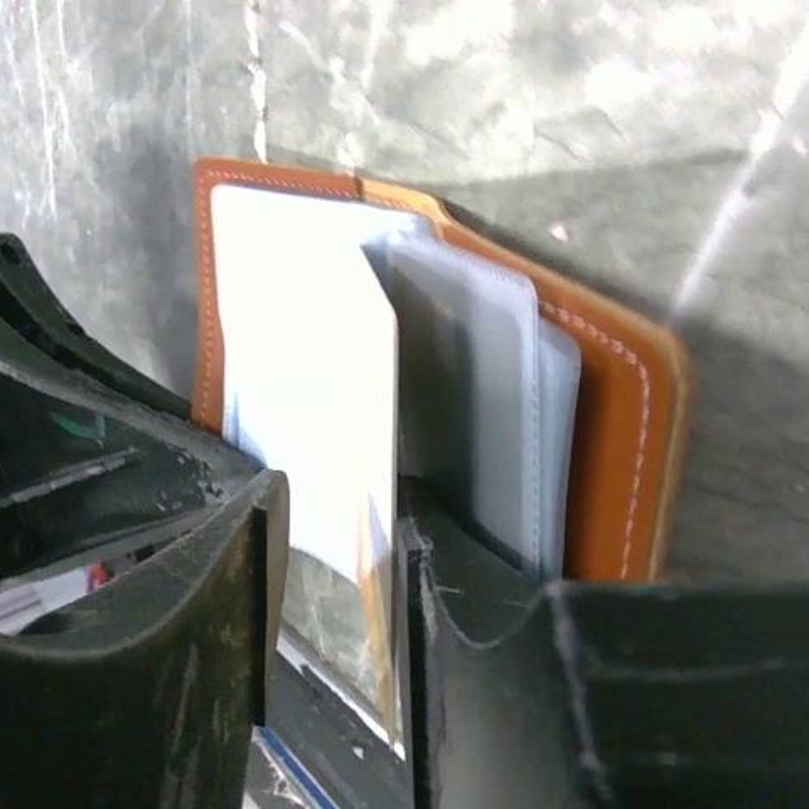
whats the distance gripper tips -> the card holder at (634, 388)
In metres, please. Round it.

0.06 m

